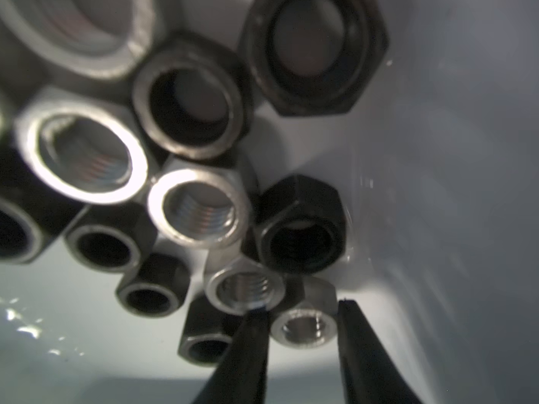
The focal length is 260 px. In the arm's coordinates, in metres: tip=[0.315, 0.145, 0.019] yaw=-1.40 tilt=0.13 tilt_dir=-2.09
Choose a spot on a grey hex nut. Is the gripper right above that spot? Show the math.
Grey hex nut: pixel (315, 301)
Spot straight below the gripper: (298, 328)
Offset right in the picture ≈ 0.006 m
Offset up in the picture ≈ 0.016 m
Picture right, in the arm's axes = (cos(yaw), sin(yaw)) = (cos(-1.40), sin(-1.40)) = (0.170, -0.985)
Picture up, in the arm's axes = (-sin(yaw), cos(yaw)) = (0.985, 0.170)
Move = offset right × picture right + offset up × picture up = 0.006 × (0.170, -0.985) + 0.016 × (0.985, 0.170) = (0.017, -0.003) m
New position = tip + move = (0.315, 0.145) + (0.017, -0.003) = (0.332, 0.142) m
Length of the move = √(0.017² + (-0.003)²) = 0.017 m
Lined up (within 0.02 m)? 0.017 < 0.02, so yes
